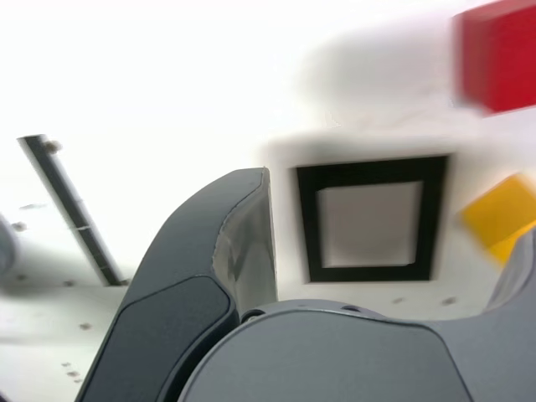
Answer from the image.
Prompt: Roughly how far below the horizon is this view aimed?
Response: 57 deg

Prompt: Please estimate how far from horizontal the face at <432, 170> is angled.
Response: 0 deg

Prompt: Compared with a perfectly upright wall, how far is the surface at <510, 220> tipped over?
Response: 12 deg

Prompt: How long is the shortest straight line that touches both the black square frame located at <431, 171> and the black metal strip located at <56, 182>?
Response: 172 millimetres

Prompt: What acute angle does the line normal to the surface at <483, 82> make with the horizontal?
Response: 7 deg

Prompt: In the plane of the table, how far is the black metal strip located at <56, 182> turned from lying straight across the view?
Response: 80 deg

